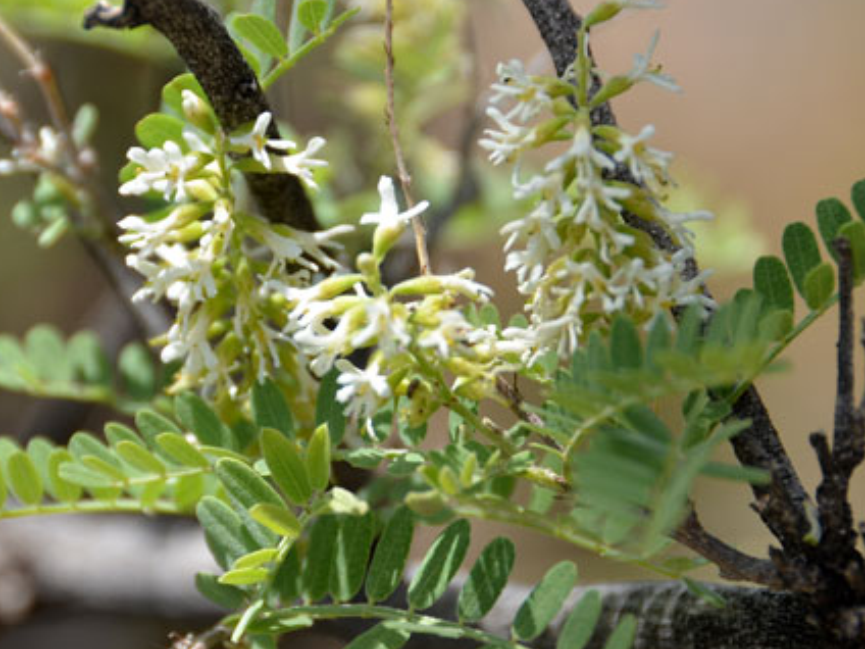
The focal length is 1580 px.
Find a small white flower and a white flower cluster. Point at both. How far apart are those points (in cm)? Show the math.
Small white flower: pixel (388, 217), depth ≈ 19.5 cm
White flower cluster: pixel (588, 201), depth ≈ 18.2 cm
Difference across the image ≈ 2.3 cm
Depth difference = 19.5 − 18.2 = 1.3 cm
Distance = √(difference across the image² + depth difference²) = √(2.3² + 1.3²) = 2.6 cm
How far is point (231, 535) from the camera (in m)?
0.212
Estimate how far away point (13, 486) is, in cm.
23.4
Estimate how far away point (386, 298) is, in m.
0.184
